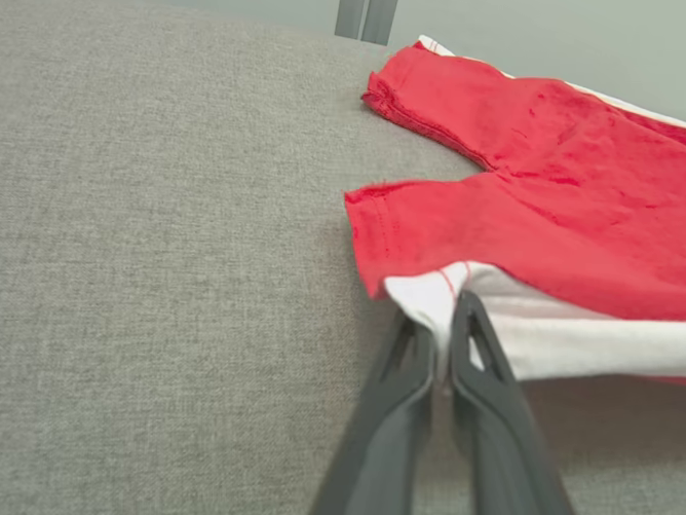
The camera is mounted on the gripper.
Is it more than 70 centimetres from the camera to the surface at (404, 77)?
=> nope
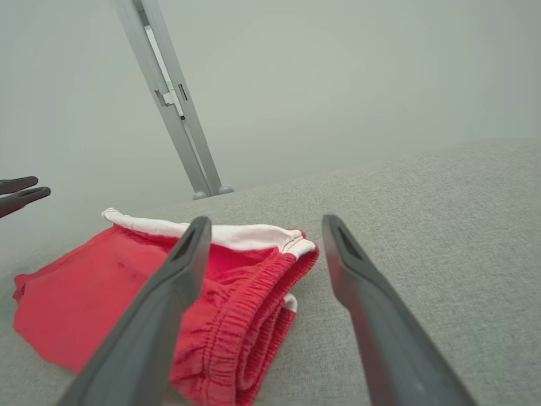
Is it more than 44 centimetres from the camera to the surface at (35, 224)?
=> yep
